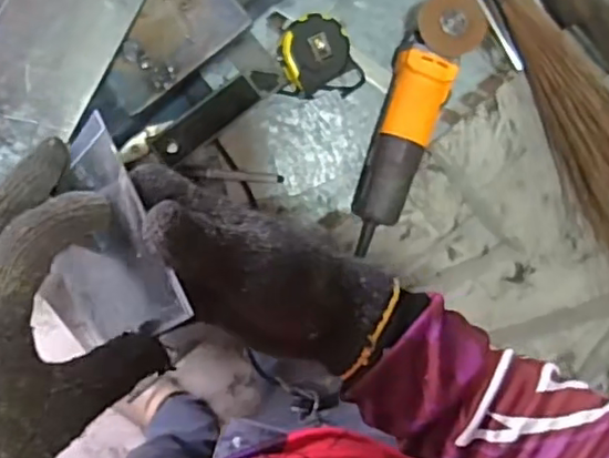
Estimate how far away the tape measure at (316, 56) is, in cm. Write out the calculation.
Endpoints: (282, 72), (364, 73)
Real size ~ 9.8 cm
Size in the image = sqrt((364 - 282)**2 + (73 - 72)**2) = 82 px
Focal length ~ 660 px
Distance = focal length * real size / size in the image = 660 * 9.8 / 82 = 78.9 cm
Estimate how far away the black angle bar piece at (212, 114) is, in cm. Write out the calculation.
Endpoints: (157, 157), (253, 85)
Real size ~ 14.3 cm
Size in the image = sqrt((253 - 157)**2 + (157 - 85)**2) = 120 px
Distance = focal length * real size / size in the image = 660 * 14.3 / 120 = 78.7 cm
